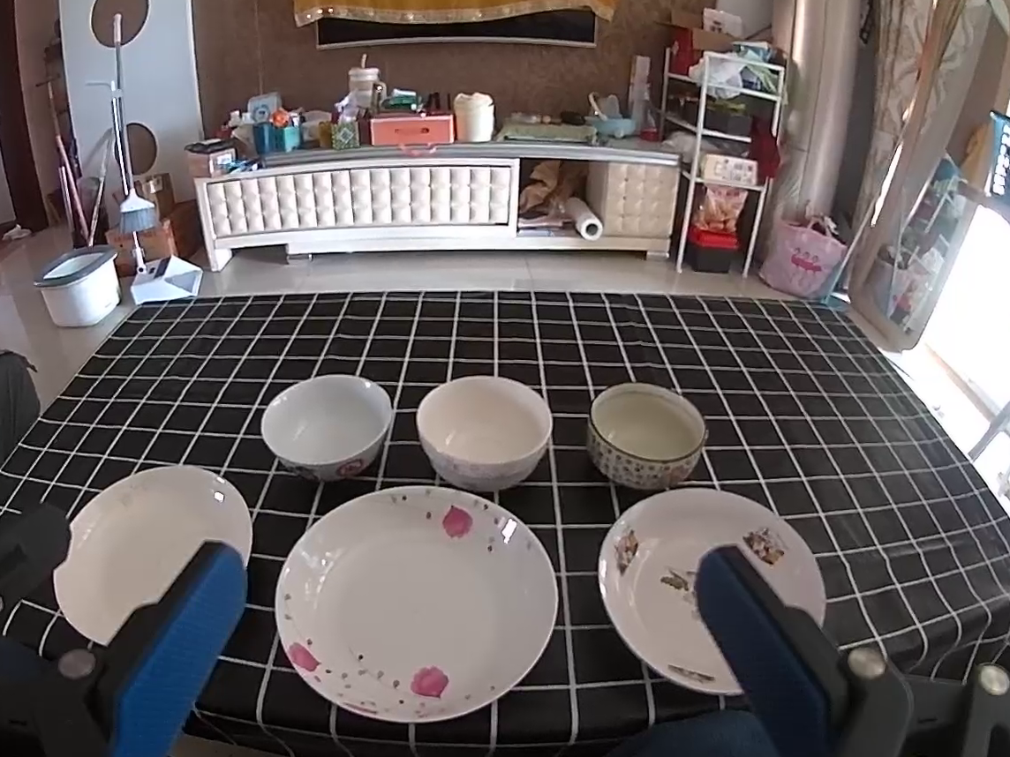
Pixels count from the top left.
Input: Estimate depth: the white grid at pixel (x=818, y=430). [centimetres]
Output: The white grid at pixel (x=818, y=430) sits about 51.2 centimetres away.
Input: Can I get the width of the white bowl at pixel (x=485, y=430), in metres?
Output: I'd say 0.108 metres.
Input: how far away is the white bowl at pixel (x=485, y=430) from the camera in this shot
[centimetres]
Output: About 48.4 centimetres from the camera.
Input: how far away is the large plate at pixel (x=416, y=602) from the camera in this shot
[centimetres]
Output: About 36.0 centimetres.
